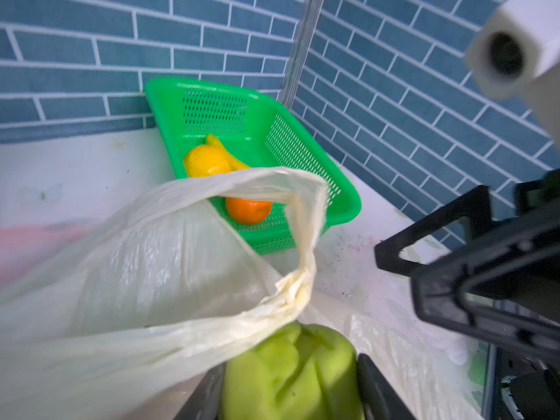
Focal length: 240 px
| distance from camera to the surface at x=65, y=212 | 13 inches |
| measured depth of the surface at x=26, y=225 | 12 inches |
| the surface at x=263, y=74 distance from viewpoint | 27 inches |
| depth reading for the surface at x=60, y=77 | 16 inches |
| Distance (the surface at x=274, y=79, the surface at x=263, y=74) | 2 inches |
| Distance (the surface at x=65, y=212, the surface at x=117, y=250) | 10 inches |
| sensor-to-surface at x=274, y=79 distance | 29 inches |
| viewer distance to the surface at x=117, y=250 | 6 inches |
